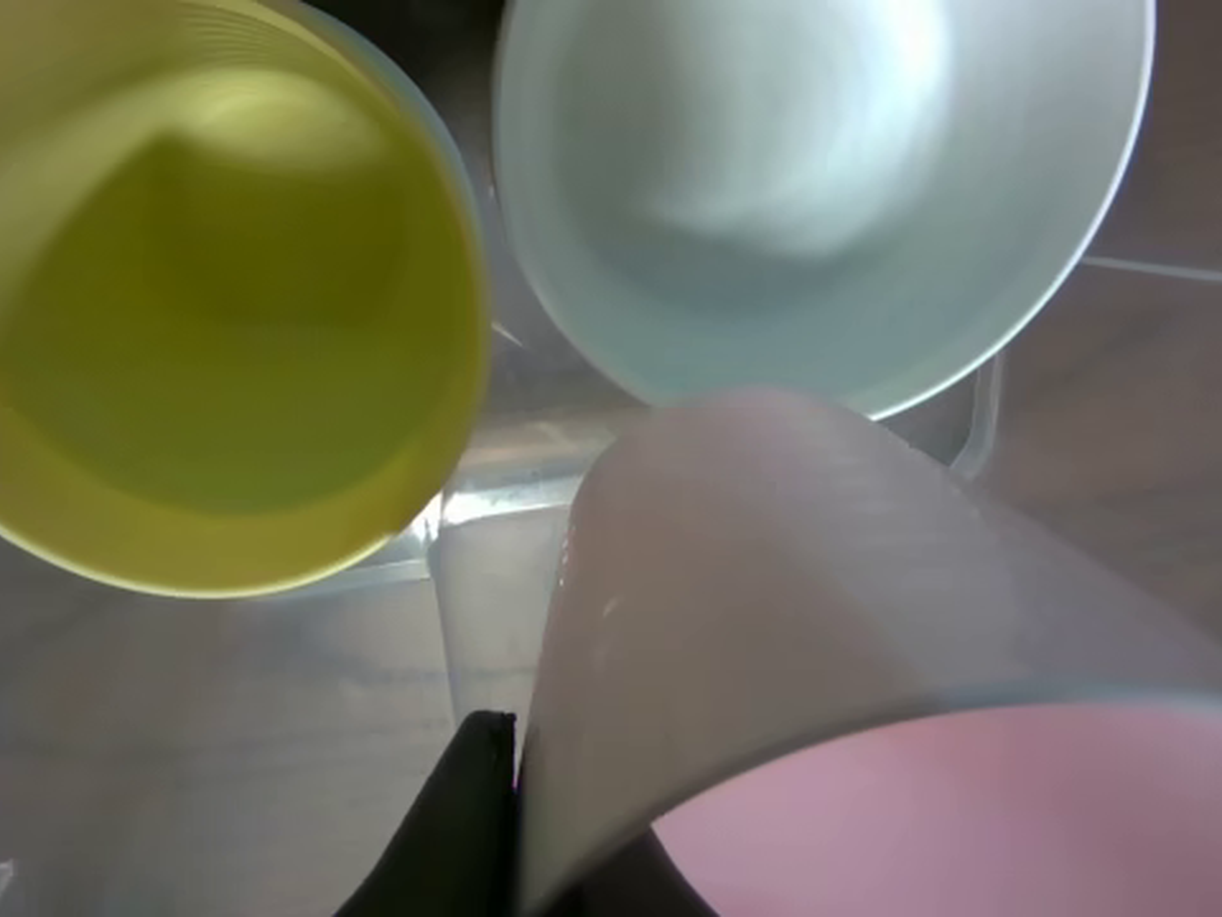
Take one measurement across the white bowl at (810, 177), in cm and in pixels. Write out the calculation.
Real size ≈ 11.9 cm
Edge pixels: (502, 208), (1103, 208)
Apparent size = 1103 − 502 = 601 px
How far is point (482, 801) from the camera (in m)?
0.071
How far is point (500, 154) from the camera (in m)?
0.148
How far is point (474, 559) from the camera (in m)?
0.260
